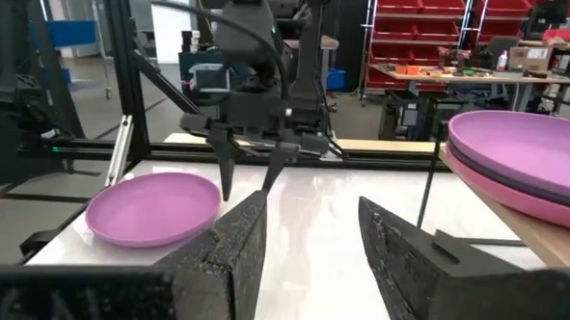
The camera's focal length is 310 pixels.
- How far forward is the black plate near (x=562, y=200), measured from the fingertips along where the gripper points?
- 3.7 inches
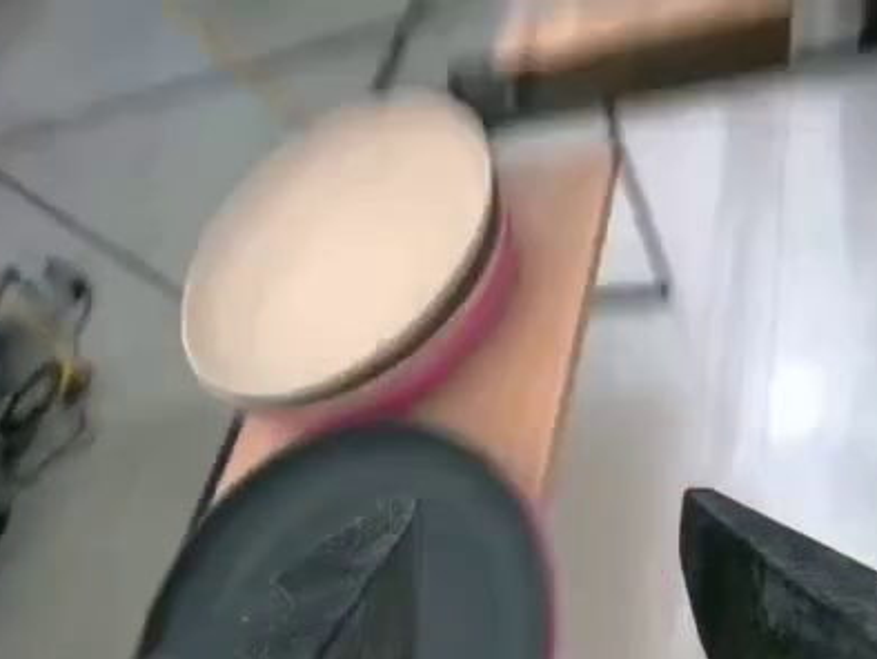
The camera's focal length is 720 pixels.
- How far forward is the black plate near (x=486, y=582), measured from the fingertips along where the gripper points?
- 6.4 inches
